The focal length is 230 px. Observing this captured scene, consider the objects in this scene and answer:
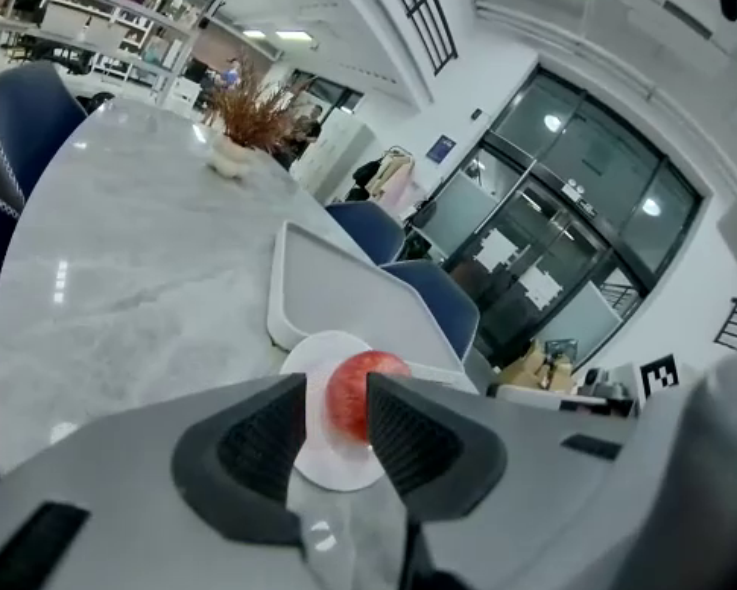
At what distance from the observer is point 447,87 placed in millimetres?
2913

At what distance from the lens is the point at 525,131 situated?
2.80 m

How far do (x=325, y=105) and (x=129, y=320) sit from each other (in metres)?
5.99

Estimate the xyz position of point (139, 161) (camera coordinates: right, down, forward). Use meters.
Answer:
(-0.387, -0.219, 0.237)

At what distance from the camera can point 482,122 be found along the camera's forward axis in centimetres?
281.3

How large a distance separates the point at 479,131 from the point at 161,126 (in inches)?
155.05

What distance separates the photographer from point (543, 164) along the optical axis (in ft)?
9.06

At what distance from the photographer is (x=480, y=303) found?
11.454 feet

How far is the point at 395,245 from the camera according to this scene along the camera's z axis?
93.2 centimetres

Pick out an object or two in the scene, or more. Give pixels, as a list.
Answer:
- red apple [363, 374]

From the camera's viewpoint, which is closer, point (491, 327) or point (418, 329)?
point (418, 329)

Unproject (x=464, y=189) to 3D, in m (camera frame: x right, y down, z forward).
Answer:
(1.571, -1.648, 3.367)

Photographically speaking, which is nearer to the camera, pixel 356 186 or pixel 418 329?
pixel 418 329

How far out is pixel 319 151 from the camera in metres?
3.60

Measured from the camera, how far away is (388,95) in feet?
11.05

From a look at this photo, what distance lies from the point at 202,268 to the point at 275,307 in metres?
0.10

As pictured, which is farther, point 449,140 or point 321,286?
point 449,140

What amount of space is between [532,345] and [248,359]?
138.34 inches
